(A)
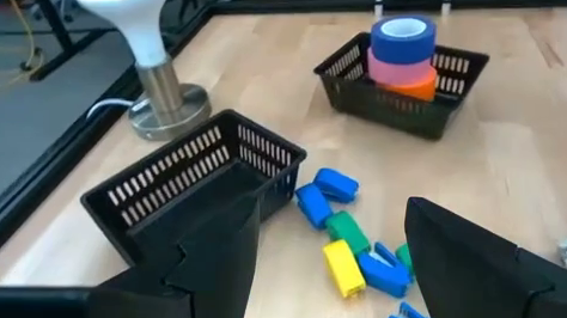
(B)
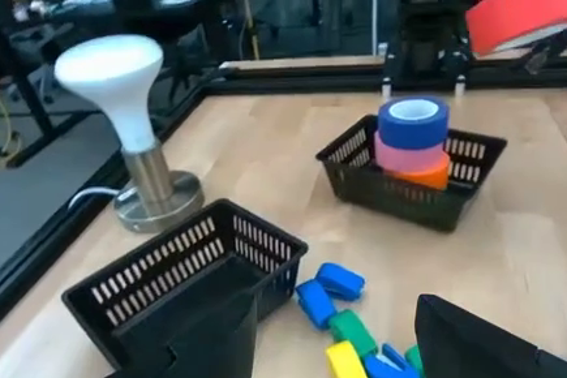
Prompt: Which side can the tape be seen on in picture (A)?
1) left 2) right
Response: 2

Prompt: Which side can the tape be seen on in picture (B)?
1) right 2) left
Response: 1

